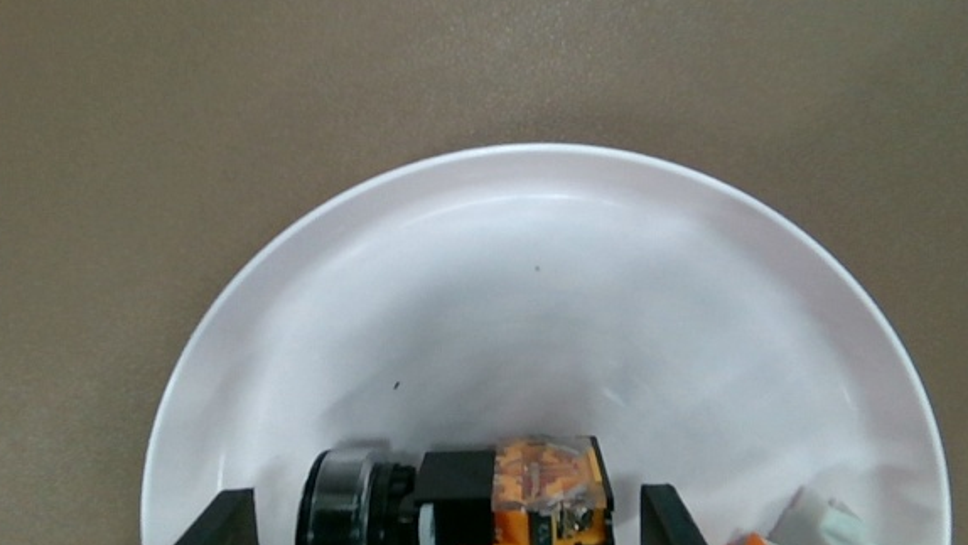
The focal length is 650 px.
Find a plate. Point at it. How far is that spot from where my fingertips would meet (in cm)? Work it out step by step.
Where the fingertips would meet: at (448, 498), depth ≈ 16.4 cm
Plate: at (481, 296), depth ≈ 15.9 cm
Ahead = object depth − fingertip depth = 15.9 − 16.4 = -0.5 cm
Right of the fingertips ≈ 0.8 cm
Down from the fingertips ≈ -5.1 cm
Total distance = √(ahead² + right² + down²) = √((-0.5)² + 0.8² + (-5.1)²) = 5.2 cm
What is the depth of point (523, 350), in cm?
16.1
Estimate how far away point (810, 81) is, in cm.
15.4
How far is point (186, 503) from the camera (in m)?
0.157
